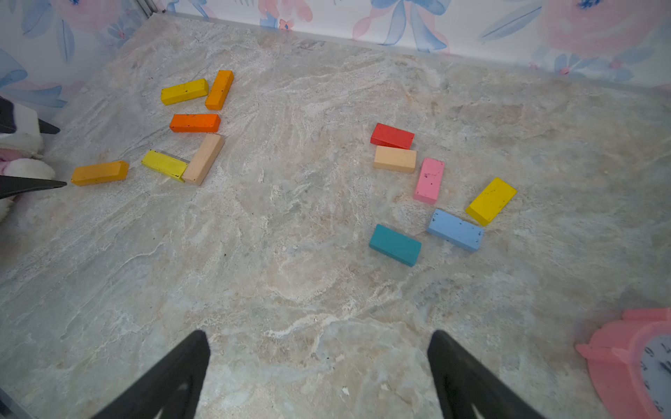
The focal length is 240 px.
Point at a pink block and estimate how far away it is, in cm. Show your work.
Position in the image: (427, 189)
Opposite edges: (424, 202), (435, 160)
Size in pixels = √((435 − 424)² + (202 − 160)²) = 43 px
Real size ≈ 6.4 cm
Distance from the camera = focal length × real size ÷ size in pixels = 240 × 6.4 ÷ 43 = 35.7 cm
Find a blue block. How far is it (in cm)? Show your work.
Position in the image: (395, 245)
Opposite edges: (373, 235), (418, 255)
Size in pixels = √((418 − 373)² + (255 − 235)²) = 49 px
Real size ≈ 6.0 cm
Distance from the camera = focal length × real size ÷ size in pixels = 240 × 6.0 ÷ 49 = 29.4 cm
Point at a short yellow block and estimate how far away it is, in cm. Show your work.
Position in the image: (499, 192)
Opposite edges: (475, 219), (507, 183)
Size in pixels = √((507 − 475)² + (219 − 183)²) = 48 px
Real size ≈ 6.5 cm
Distance from the camera = focal length × real size ÷ size in pixels = 240 × 6.5 ÷ 48 = 32.5 cm
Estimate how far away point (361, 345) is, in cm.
27.5
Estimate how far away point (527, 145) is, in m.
0.353
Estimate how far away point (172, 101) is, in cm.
46.8
